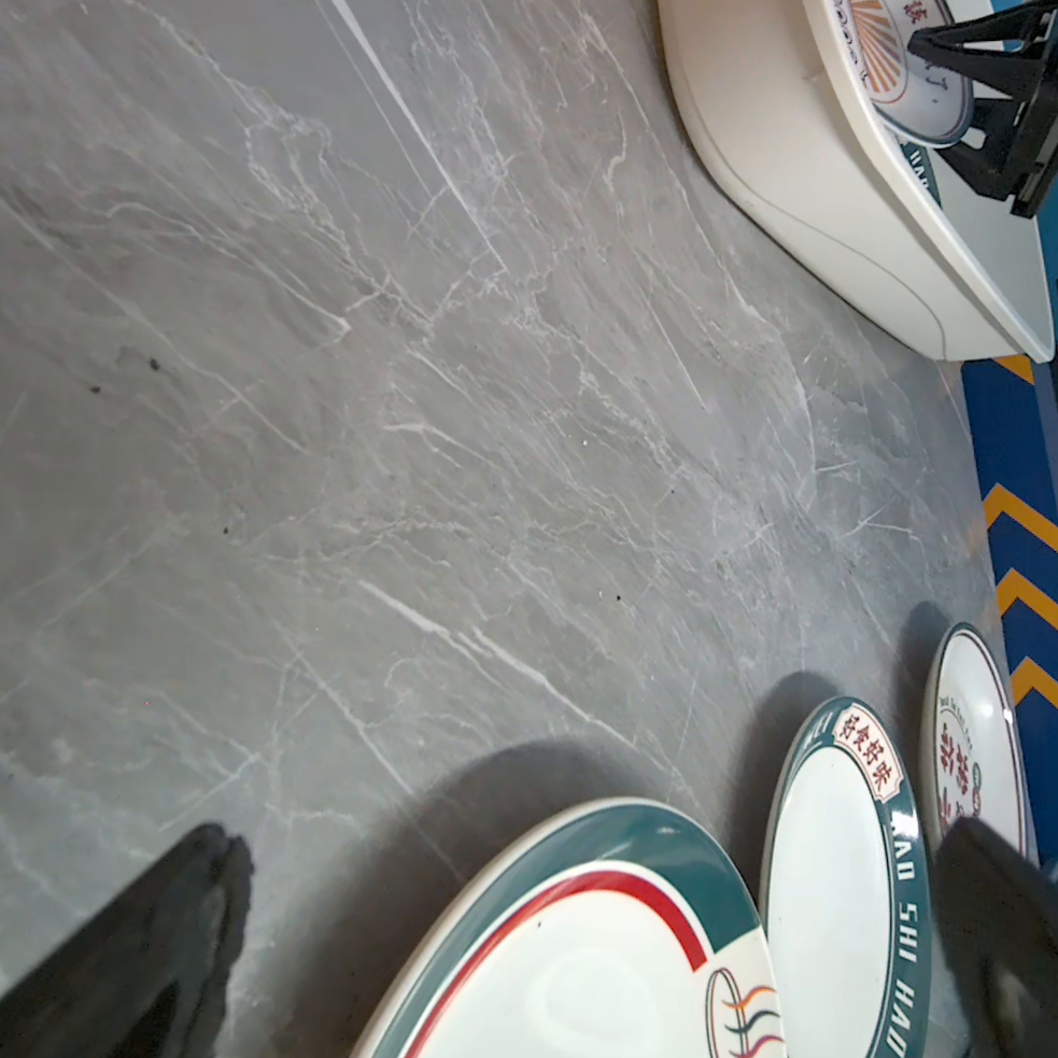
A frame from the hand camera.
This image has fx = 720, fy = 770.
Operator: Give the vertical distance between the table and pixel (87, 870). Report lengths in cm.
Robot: about 0.0 centimeters
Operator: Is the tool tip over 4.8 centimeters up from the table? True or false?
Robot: true
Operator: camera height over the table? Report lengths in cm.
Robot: about 17.6 centimeters
